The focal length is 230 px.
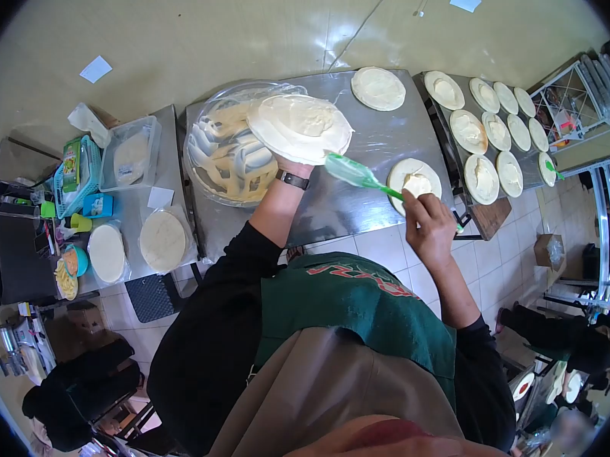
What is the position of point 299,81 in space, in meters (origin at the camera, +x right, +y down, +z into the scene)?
(-0.019, -0.527, 0.717)

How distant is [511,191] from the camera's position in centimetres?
68.3

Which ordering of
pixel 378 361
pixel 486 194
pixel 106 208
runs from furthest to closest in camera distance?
pixel 486 194 → pixel 106 208 → pixel 378 361

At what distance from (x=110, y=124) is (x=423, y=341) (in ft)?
3.572

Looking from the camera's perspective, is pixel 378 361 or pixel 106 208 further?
pixel 106 208

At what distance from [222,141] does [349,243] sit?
98.0 centimetres

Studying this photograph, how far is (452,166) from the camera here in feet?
3.220

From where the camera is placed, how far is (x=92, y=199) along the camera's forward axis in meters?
0.651

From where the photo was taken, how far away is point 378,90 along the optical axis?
2.296 feet

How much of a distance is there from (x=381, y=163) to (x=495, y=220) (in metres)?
0.803

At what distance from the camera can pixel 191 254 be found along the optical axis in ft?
2.077

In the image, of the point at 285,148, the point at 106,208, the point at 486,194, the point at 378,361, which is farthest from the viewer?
the point at 486,194

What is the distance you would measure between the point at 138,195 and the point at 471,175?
1.210 metres

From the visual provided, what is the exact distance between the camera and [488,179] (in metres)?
0.671

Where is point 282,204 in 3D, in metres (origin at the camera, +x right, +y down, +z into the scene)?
(-0.036, -0.039, 0.382)

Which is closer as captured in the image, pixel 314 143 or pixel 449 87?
pixel 314 143

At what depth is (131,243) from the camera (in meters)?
0.661

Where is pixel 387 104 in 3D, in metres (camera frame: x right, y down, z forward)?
(0.287, -0.432, 0.696)

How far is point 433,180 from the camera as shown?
2.211 ft

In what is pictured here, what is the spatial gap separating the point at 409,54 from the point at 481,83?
1.501 feet

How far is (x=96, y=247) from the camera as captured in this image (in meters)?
0.625

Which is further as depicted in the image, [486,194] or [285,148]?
[486,194]

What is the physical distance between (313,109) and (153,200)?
581 millimetres
